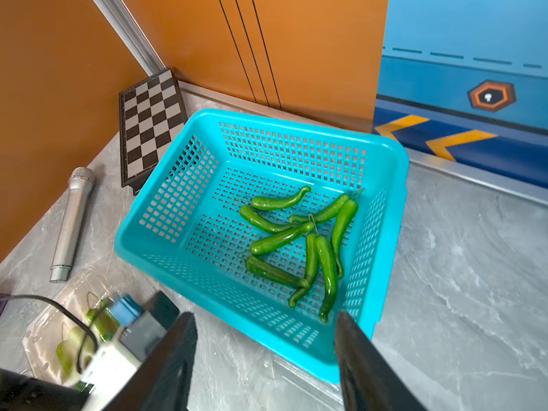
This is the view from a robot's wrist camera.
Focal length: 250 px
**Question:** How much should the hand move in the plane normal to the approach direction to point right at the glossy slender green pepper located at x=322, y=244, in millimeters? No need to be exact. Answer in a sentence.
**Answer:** The in-plane displacement from the gripper axis to the glossy slender green pepper located at x=322, y=244 amounts to 79mm to the right and 141mm down.

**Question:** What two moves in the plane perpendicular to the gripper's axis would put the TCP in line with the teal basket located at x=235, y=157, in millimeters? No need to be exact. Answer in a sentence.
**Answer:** Aligning the claw with the teal basket located at x=235, y=157 in the end effector's frame takes 61mm to the left and 94mm down.

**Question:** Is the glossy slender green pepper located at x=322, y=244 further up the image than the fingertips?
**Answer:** Yes.

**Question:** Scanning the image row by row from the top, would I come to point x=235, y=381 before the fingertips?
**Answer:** No.

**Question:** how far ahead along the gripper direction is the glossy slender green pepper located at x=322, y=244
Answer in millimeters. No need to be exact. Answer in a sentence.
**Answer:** Along the gripper's pointing direction, the glossy slender green pepper located at x=322, y=244 lies ahead of the fingertips by 213mm.

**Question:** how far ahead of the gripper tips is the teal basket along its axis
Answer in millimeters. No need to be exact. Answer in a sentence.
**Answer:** The axial distance from the jaws to the teal basket is 402mm.

